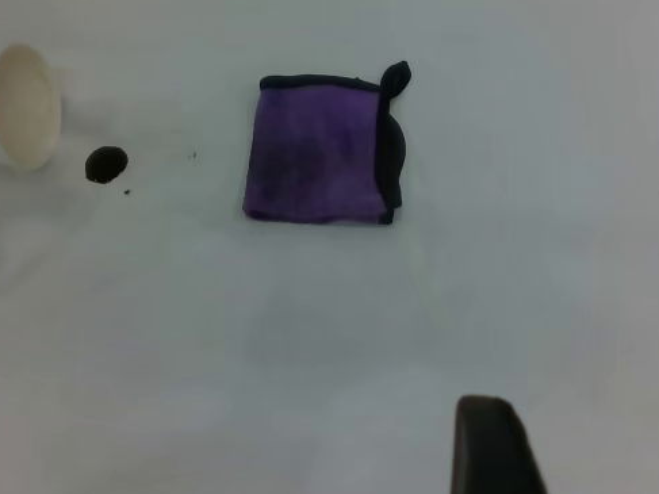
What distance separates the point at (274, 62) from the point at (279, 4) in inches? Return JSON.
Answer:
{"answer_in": 2.5}
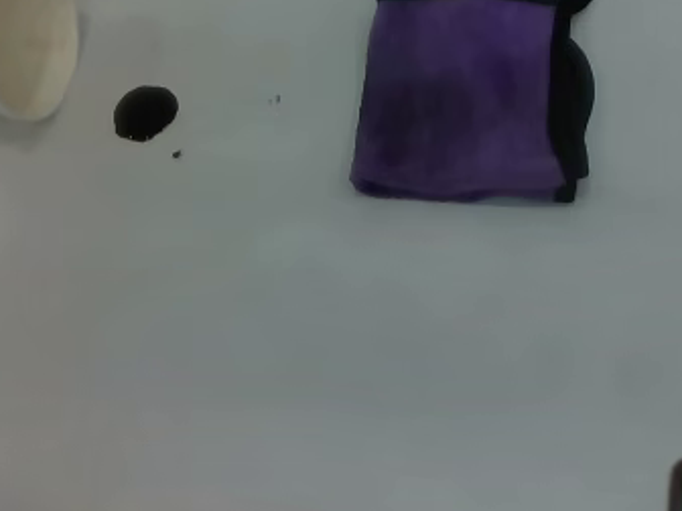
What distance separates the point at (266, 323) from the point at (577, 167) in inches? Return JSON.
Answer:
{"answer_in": 6.2}
